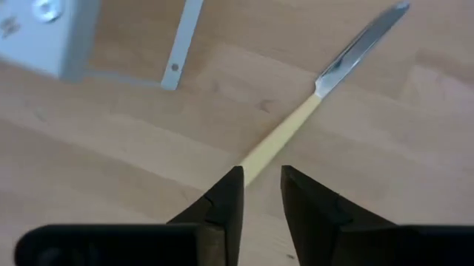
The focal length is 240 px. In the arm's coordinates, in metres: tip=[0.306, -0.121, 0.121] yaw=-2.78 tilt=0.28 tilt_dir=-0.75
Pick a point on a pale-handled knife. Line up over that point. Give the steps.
Pale-handled knife: at (281, 140)
Spot straight below the gripper: (265, 140)
Error right in the picture ~ 0.015 m
Error up in the picture ~ 0.001 m
Picture right, in the arm's axes = (cos(yaw), sin(yaw)) = (cos(-2.78), sin(-2.78)) = (-0.935, -0.354)
Picture up, in the arm's axes = (-sin(yaw), cos(yaw)) = (0.354, -0.935)
Move = error right * picture right + error up * picture up = 0.015 * (-0.935, -0.354) + 0.001 * (0.354, -0.935) = (-0.014, -0.006) m
Goal = tip + move = (0.306, -0.121) + (-0.014, -0.006) = (0.292, -0.127) m
Length of the move = sqrt((-0.014)**2 + (-0.006)**2) = 0.015 m
Lined up to begin with (within 0.02 m)? 0.015 < 0.02, so yes
